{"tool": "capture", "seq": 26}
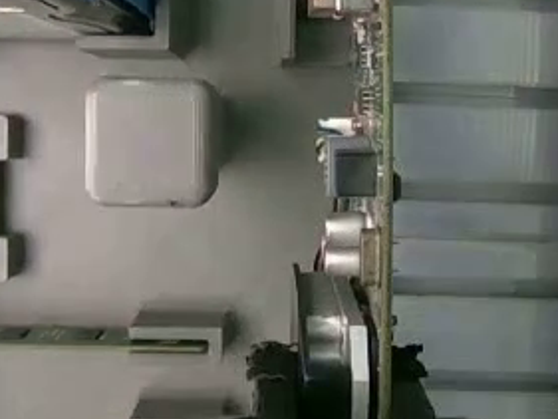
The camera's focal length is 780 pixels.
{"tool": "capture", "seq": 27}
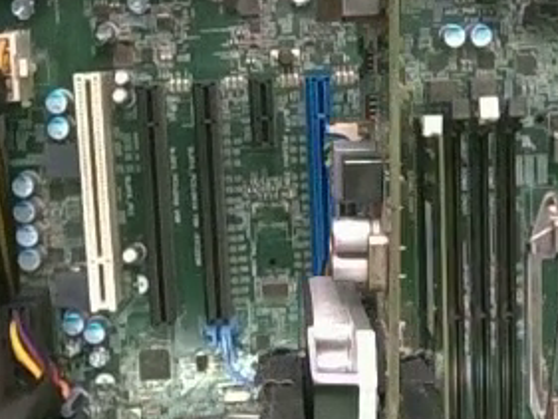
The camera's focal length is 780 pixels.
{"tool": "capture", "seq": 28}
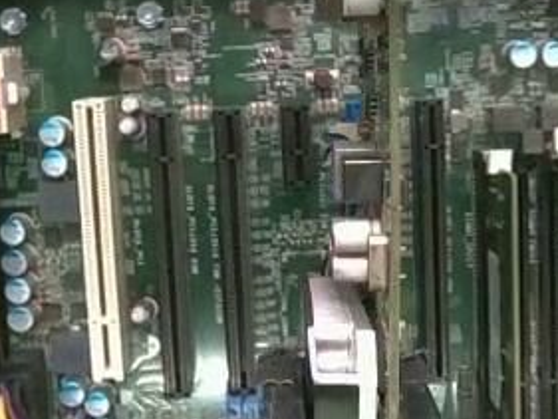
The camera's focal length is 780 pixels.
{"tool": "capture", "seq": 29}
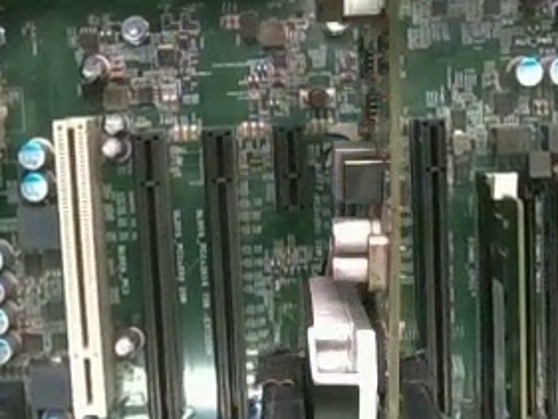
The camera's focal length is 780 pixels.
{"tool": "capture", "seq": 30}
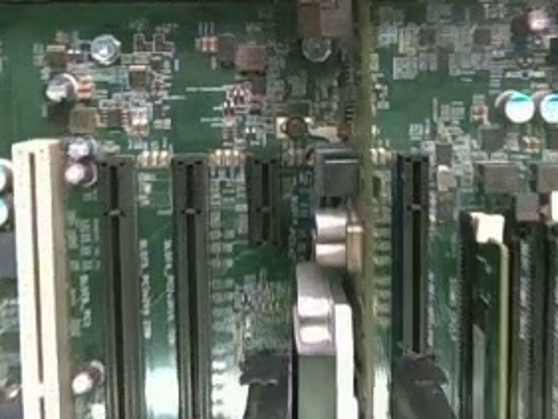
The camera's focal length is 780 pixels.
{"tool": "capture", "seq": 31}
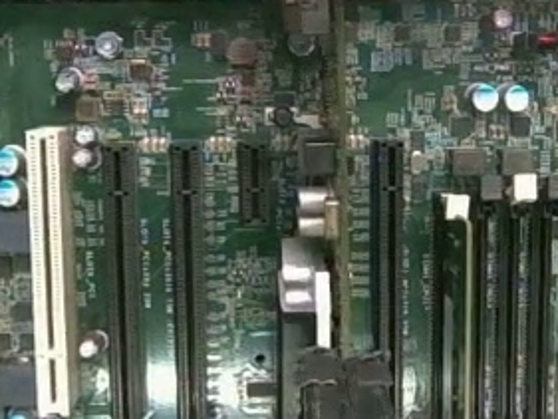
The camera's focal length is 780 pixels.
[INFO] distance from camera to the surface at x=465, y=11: 23.5 cm
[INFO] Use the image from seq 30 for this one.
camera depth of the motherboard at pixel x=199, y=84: 21.6 cm
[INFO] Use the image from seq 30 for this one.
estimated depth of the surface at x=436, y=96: 21.7 cm
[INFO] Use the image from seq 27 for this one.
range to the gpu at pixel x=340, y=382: 12.8 cm
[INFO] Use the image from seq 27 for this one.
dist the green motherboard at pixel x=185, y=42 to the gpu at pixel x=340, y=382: 18.3 cm
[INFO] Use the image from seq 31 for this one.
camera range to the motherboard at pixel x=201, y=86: 23.7 cm
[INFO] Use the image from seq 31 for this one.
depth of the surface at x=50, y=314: 23.7 cm
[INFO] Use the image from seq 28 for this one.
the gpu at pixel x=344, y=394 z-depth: 12.8 cm
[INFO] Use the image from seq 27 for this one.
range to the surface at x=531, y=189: 29.4 cm
